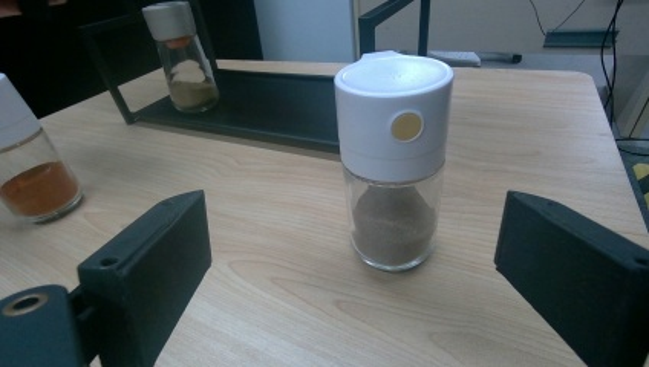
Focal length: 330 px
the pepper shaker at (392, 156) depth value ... 189 millimeters
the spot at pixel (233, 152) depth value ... 433 millimeters
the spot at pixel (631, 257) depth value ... 64 millimeters
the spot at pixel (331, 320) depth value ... 228 millimeters
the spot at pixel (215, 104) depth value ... 536 millimeters
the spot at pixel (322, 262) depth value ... 270 millimeters
